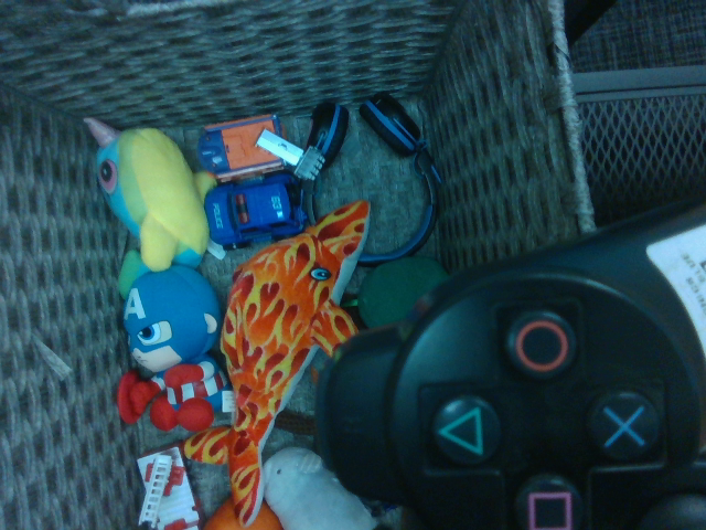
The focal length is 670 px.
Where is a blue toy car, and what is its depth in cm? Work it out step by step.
Pixel: (248, 212)
Edge pixels: (208, 220), (302, 201)
Size in the image = √((302 - 208)² + (220 - 201)²) = 96 px
Physical size ≈ 9.6 cm
Distance from the camera = focal length × physical size / size in the image = 670 × 9.6 / 96 = 67.0 cm
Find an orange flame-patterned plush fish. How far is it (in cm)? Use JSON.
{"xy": [285, 315], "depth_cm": 61.7}
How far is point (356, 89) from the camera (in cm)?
62.5
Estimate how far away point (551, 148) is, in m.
0.372
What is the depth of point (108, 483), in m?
0.611
